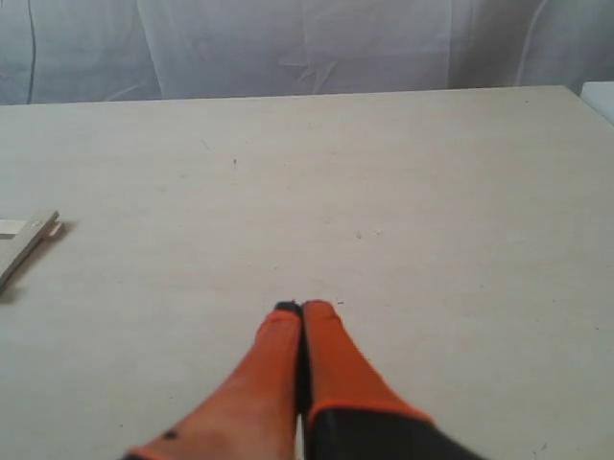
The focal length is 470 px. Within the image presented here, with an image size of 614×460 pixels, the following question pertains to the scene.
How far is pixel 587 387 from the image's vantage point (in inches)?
11.37

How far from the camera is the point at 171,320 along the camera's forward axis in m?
0.346

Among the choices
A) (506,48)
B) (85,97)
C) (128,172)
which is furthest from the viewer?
(85,97)

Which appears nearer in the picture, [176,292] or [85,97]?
[176,292]

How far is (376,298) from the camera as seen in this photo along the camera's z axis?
0.354m

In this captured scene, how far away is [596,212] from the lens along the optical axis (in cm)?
42.5

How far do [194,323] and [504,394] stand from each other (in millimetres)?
210

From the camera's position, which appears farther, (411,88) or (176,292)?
(411,88)

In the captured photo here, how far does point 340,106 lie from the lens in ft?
2.077

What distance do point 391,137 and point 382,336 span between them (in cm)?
29.2

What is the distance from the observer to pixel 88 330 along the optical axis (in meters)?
0.342

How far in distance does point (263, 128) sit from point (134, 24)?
31.1cm

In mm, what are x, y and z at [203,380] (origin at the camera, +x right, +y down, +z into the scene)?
(-65, 109, 304)

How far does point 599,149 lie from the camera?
51.2 centimetres

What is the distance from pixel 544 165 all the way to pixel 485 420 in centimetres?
30.8

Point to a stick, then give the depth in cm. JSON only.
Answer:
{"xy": [28, 244], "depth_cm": 40.8}

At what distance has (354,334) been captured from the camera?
32.8cm

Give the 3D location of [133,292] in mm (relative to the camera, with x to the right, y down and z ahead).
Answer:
(-134, 65, 371)
